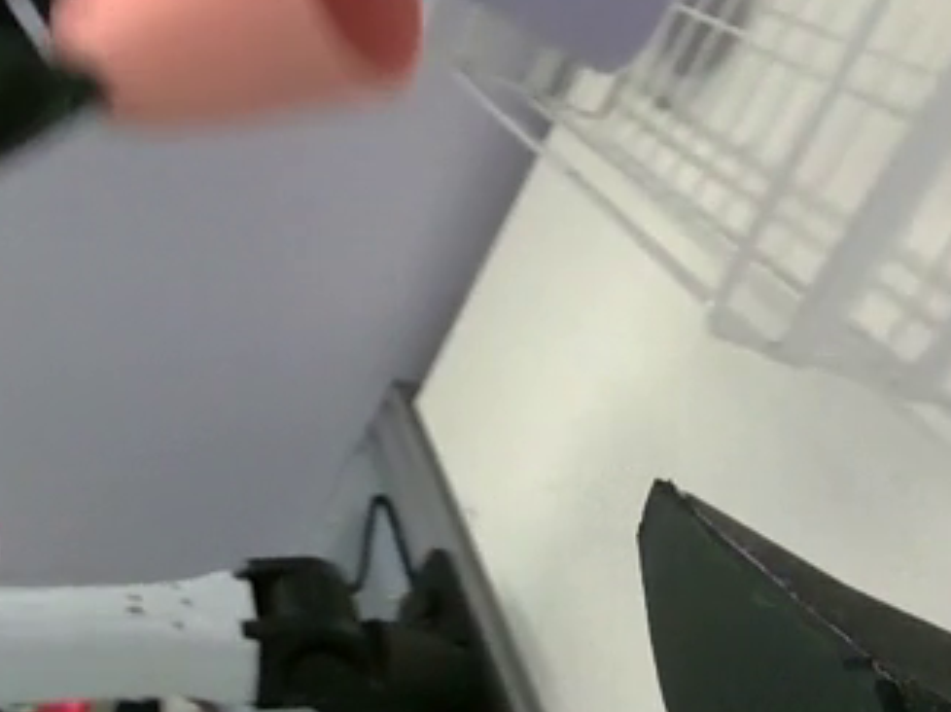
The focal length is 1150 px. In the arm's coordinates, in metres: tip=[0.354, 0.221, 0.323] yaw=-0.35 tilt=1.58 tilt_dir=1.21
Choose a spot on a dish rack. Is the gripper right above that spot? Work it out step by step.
Dish rack: pixel (934, 129)
Spot straight below the gripper: right of the image
Gap right in the image ≈ -0.003 m
Gap up in the image ≈ 0.198 m
Image right, in the arm's axes = (cos(yaw), sin(yaw)) = (cos(-0.35), sin(-0.35)) = (0.939, -0.343)
Image up, in the arm's axes = (-sin(yaw), cos(yaw)) = (0.343, 0.939)
Move = gap right × image right + gap up × image up = -0.003 × (0.939, -0.343) + 0.198 × (0.343, 0.939) = (0.065, 0.187) m
Target = tip + move = (0.354, 0.221) + (0.065, 0.187) = (0.419, 0.408) m
Length of the move = √(0.065² + 0.187²) = 0.198 m
Lined up (within 0.02 m)? 0.198 ≥ 0.02, so no
